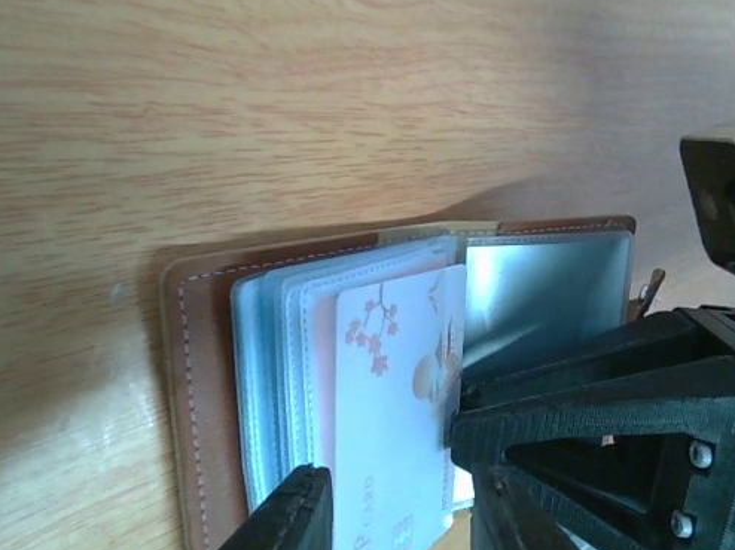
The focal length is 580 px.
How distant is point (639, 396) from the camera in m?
0.14

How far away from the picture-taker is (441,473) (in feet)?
0.55

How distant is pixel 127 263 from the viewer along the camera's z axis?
0.364ft

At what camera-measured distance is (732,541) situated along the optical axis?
13.6 centimetres

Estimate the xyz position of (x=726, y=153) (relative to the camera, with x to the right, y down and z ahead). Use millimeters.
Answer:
(92, -31, 144)

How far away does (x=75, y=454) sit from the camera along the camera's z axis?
110 mm

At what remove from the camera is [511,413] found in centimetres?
15.6

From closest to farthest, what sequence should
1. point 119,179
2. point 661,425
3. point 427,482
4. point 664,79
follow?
point 119,179 < point 661,425 < point 427,482 < point 664,79

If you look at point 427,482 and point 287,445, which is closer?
point 287,445

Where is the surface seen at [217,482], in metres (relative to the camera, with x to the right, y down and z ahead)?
(-0.034, 0.047, 0.133)

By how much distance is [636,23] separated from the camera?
0.769ft

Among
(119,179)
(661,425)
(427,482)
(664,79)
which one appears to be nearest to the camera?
(119,179)

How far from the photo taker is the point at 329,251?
14.0 cm

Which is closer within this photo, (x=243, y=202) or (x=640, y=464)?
(x=243, y=202)

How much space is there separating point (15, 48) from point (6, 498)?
0.07 meters

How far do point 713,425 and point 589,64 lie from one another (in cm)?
14.1

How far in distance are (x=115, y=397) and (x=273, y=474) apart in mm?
38

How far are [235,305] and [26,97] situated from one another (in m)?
0.05

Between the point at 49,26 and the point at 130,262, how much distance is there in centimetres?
4.1

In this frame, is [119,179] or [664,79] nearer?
[119,179]

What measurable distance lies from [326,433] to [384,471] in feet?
0.09

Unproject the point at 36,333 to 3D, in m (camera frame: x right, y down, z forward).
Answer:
(-0.057, 0.010, 0.102)

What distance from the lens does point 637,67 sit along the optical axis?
0.792ft
